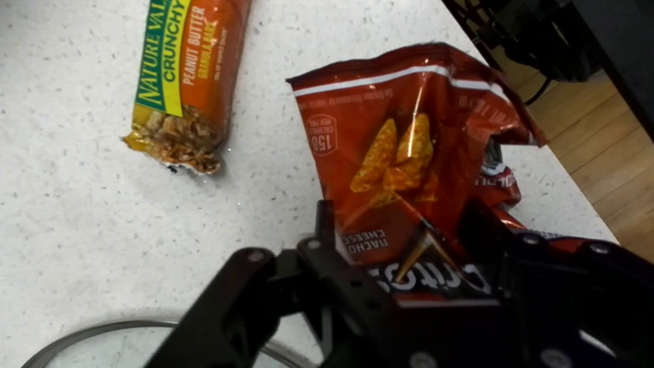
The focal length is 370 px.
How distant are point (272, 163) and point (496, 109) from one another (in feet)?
0.388

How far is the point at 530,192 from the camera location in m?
0.204

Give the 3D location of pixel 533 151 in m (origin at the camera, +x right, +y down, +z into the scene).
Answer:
(0.108, -0.017, 0.198)

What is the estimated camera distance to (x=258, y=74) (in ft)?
0.648

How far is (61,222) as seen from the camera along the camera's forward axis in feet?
0.746

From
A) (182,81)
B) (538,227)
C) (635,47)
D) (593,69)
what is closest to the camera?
(182,81)

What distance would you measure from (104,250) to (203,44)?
0.146 meters

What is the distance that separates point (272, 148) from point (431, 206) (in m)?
0.096

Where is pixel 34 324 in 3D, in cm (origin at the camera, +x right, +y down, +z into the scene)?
(-19.5, 9.3, 24.7)

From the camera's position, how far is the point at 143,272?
23.3cm

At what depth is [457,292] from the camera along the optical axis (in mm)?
146

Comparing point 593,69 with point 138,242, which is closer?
point 138,242

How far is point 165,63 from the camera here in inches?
6.78

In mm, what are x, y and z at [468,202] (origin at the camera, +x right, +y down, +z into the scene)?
(56, 7, 150)

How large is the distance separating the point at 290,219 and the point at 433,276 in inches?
3.74

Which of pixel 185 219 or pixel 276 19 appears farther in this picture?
pixel 185 219

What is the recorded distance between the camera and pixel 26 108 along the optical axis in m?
0.211

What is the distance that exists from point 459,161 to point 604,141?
1269 mm

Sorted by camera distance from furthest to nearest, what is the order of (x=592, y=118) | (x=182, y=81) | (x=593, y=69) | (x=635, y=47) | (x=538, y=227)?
(x=592, y=118)
(x=593, y=69)
(x=635, y=47)
(x=538, y=227)
(x=182, y=81)

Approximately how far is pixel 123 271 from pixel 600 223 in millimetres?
280

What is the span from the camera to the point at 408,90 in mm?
147

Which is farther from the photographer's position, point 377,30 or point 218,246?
point 218,246

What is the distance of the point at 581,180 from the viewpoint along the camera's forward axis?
1178 millimetres
